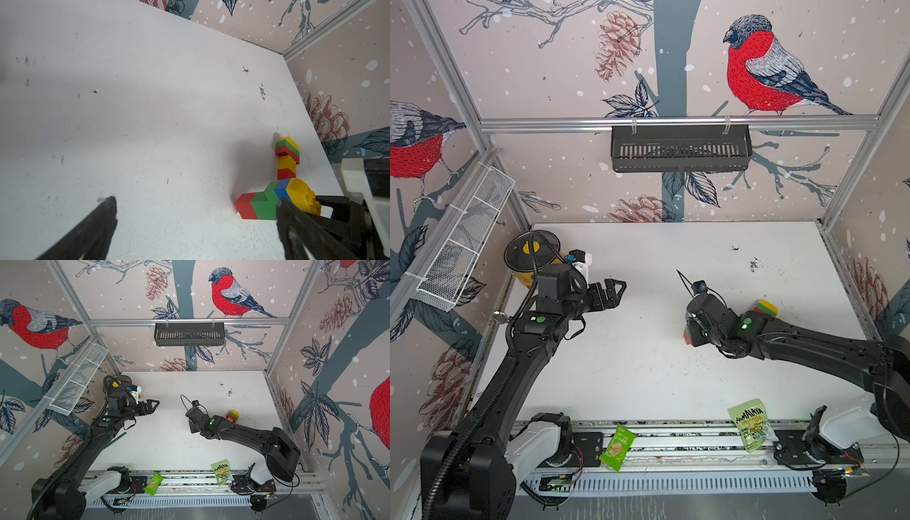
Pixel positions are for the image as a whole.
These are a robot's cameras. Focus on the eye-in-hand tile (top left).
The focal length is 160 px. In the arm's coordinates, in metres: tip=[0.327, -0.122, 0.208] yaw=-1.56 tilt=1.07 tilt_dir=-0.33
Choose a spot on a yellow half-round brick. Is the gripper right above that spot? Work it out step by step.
Yellow half-round brick: at (302, 196)
Going straight down, the gripper lands at: (127, 207)
Gap right in the image ≈ 0.214 m
Gap up in the image ≈ 0.013 m
Image right, in the arm's axes = (cos(yaw), sin(yaw)) = (cos(-1.56), sin(-1.56)) = (0.011, -1.000)
Image up, in the arm's axes = (-sin(yaw), cos(yaw)) = (1.000, 0.011)
Move = gap right · image right + gap up · image up = 0.214 · (0.011, -1.000) + 0.013 · (1.000, 0.011) = (0.015, -0.214) m
Target = tip + move = (0.327, -0.122) + (0.015, -0.214) = (0.342, -0.336) m
Distance to move = √(0.015² + (-0.214)²) = 0.215 m
Lined up (within 0.02 m)? 0.215 ≥ 0.02, so no
